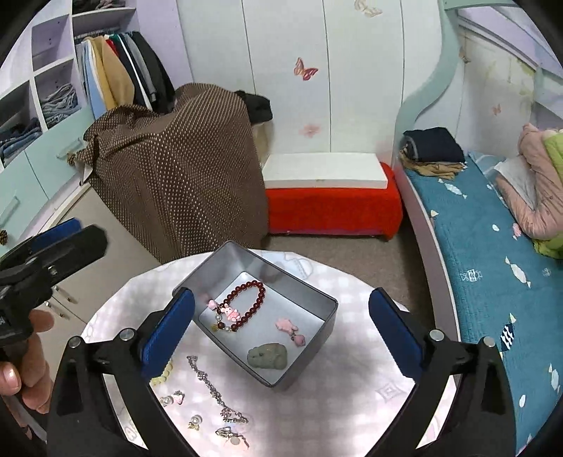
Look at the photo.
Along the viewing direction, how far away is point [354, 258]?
43.8 inches.
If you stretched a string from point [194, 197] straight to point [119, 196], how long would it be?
15.1 inches.
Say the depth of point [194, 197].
22.1 inches.
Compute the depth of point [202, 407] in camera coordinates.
6.5 inches.
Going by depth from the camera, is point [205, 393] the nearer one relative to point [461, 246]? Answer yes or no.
Yes.
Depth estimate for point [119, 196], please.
25.6 inches.
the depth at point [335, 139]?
44.6 inches.
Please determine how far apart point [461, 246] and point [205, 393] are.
31.9 inches.
